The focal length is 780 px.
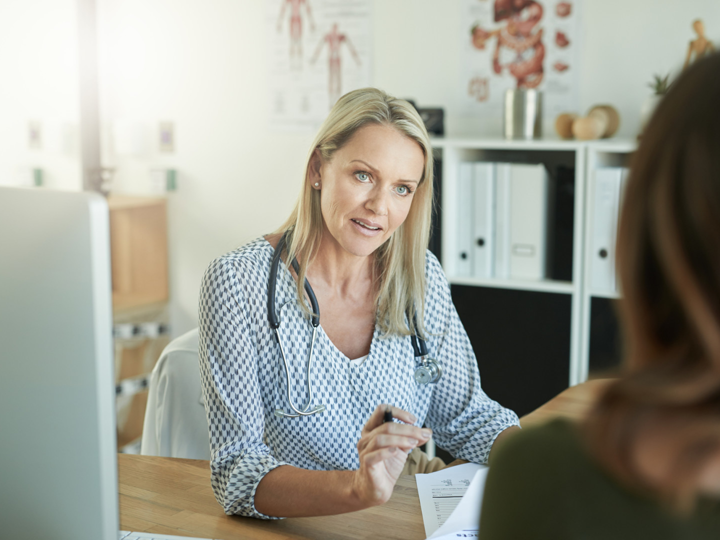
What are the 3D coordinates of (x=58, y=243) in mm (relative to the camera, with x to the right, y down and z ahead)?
(-253, -22, 659)

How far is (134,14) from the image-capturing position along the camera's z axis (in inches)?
141

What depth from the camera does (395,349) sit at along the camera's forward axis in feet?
4.95

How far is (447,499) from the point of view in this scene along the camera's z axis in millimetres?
1175

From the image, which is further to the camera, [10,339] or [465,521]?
[465,521]

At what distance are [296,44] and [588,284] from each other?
1.61m

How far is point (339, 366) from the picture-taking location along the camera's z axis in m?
1.43

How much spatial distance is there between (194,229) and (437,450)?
153 cm

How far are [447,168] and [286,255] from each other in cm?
120

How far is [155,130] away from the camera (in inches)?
143

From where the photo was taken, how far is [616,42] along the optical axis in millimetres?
2626

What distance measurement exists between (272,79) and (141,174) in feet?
2.69

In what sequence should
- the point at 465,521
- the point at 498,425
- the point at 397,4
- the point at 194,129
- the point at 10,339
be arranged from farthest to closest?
the point at 194,129 > the point at 397,4 > the point at 498,425 > the point at 465,521 > the point at 10,339

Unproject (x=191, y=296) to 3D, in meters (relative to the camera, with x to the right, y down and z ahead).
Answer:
(-0.79, 0.13, 3.68)

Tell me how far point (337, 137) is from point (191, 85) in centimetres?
220

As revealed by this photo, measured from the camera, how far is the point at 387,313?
1533 millimetres

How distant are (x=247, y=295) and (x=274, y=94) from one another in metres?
2.14

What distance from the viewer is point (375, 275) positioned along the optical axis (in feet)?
5.31

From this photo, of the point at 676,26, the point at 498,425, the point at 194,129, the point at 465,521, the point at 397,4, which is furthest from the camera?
the point at 194,129

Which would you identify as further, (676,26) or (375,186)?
(676,26)

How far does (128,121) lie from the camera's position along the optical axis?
3.65 m

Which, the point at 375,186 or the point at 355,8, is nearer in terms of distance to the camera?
the point at 375,186

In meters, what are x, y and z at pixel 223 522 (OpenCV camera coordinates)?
(-0.20, 0.36, 1.13)
